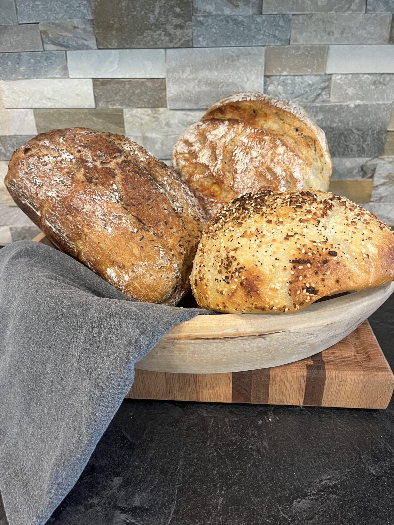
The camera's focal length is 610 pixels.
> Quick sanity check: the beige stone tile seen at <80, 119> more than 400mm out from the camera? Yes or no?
yes
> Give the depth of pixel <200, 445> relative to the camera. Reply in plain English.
Estimated at 623mm.
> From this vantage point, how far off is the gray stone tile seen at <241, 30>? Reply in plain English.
Roughly 852mm.
